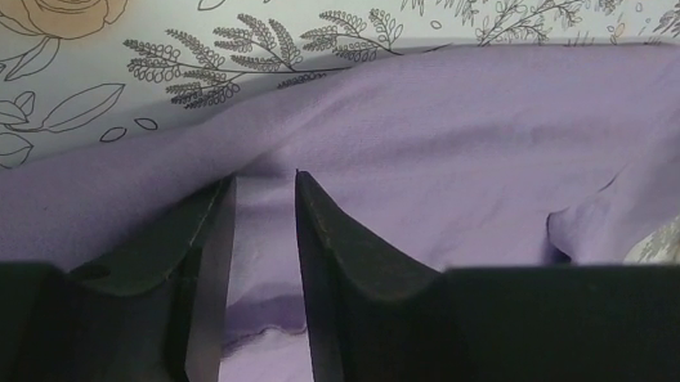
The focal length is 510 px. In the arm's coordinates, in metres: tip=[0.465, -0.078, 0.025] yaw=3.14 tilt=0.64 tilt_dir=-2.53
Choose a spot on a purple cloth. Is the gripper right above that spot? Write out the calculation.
Purple cloth: at (477, 156)
Spot straight below the gripper: (258, 177)
Gap right in the image ≈ 0.107 m
Gap up in the image ≈ -0.031 m (measured in the arm's xy plane; from this camera angle, the point appears above the landing spot)
Image right, in the arm's axes = (cos(yaw), sin(yaw)) = (cos(3.14), sin(3.14)) = (-1.000, 0.002)
Image up, in the arm's axes = (-sin(yaw), cos(yaw)) = (-0.002, -1.000)
Move = gap right · image right + gap up · image up = 0.107 · (-1.000, 0.002) + (-0.031) · (-0.002, -1.000) = (-0.107, 0.031) m
Goal = tip + move = (0.465, -0.078) + (-0.107, 0.031) = (0.358, -0.047) m
Length of the move = √((-0.107)² + 0.031²) = 0.111 m
Lined up (within 0.02 m)? 0.111 ≥ 0.02, so no
